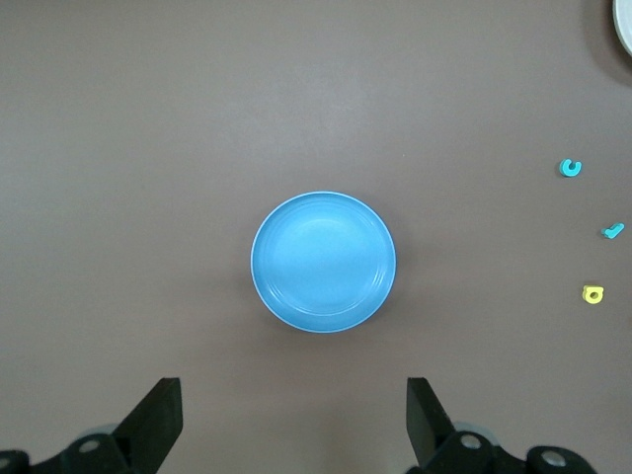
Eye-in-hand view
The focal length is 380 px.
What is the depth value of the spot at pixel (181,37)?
0.499 metres.
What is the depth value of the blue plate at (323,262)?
0.542 metres.
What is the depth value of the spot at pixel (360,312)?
0.539 metres.
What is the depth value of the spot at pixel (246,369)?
0.574 metres.
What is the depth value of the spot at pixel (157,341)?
0.569 metres.
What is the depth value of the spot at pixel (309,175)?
0.526 metres.
